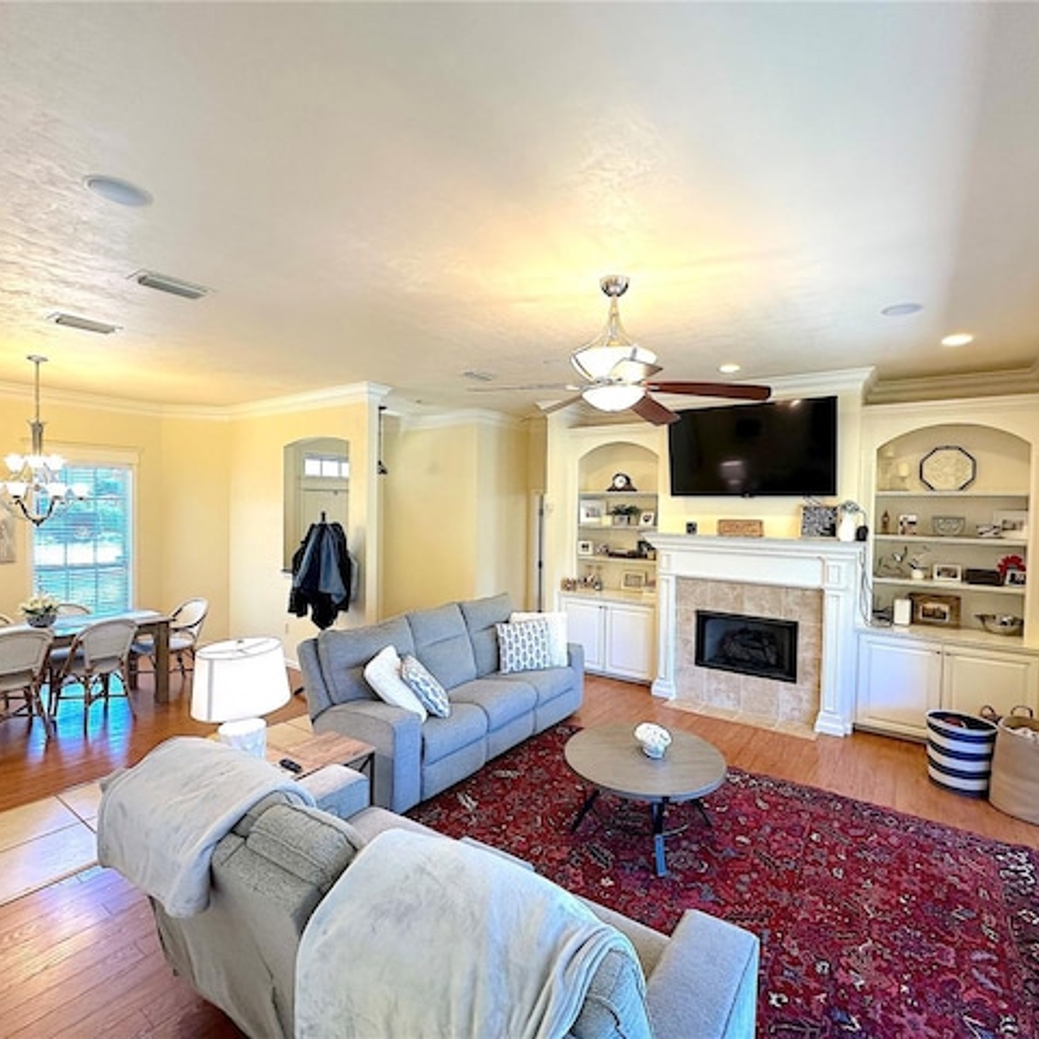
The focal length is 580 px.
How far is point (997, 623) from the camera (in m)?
4.307
